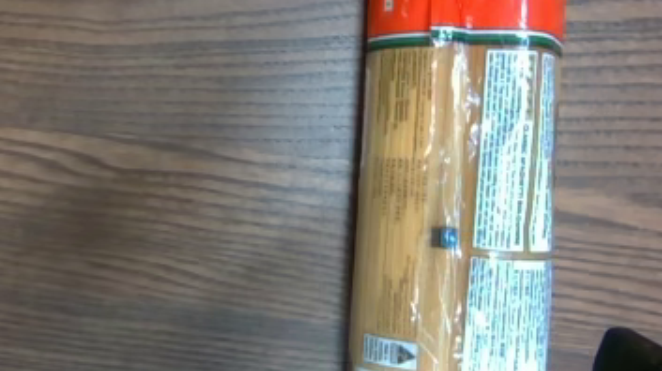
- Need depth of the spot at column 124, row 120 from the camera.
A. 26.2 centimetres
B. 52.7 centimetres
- A.
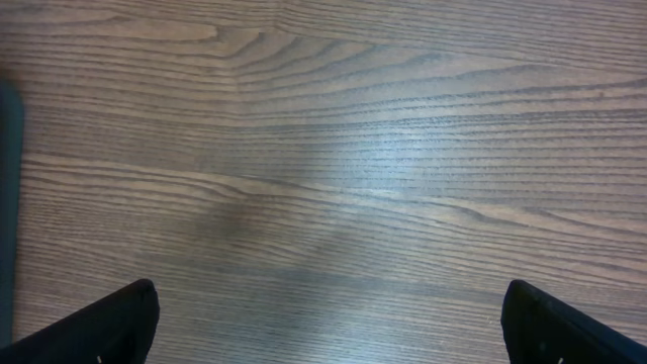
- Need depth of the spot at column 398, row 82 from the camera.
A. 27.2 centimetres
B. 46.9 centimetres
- A.
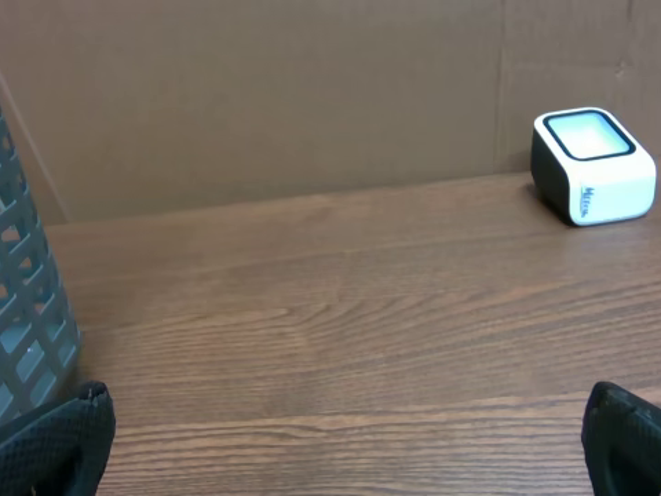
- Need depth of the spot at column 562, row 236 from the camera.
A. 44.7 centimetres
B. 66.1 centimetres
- A.
